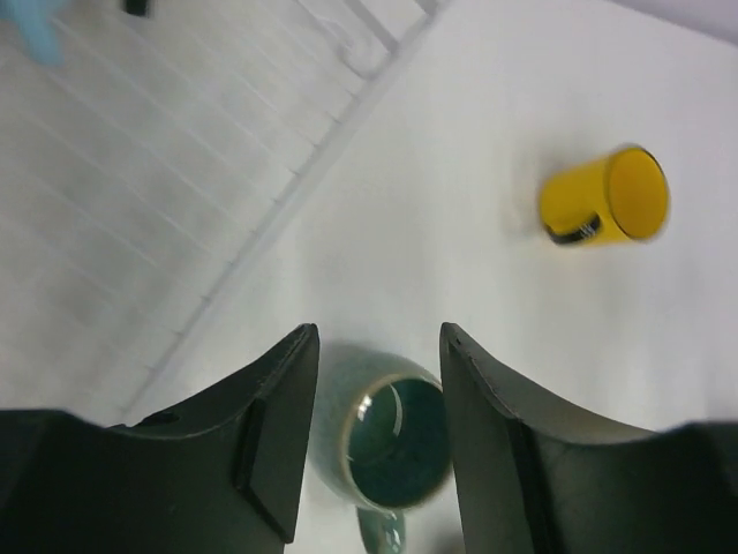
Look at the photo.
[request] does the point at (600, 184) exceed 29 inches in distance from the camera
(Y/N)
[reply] N.
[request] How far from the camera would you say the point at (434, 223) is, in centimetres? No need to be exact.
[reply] 41 centimetres.
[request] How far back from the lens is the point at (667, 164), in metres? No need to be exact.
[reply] 0.57 metres.
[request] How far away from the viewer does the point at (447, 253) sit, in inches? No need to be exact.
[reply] 16 inches.
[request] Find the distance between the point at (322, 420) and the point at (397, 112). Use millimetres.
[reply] 268 millimetres.
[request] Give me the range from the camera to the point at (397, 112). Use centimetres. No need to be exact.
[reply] 40 centimetres.
